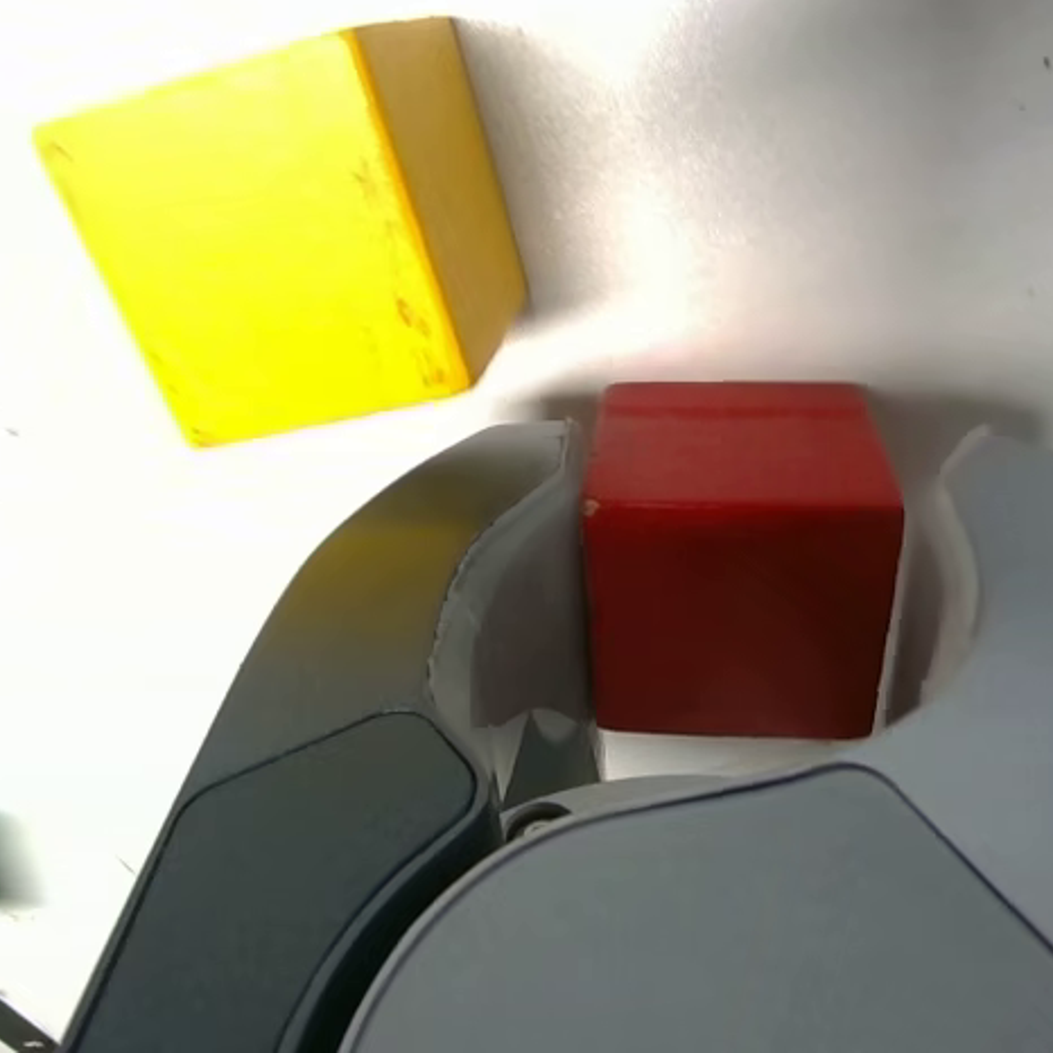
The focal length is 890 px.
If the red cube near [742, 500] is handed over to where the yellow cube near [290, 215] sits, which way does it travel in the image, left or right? left
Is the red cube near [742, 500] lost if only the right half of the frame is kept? no
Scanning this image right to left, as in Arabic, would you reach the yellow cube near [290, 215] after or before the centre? after
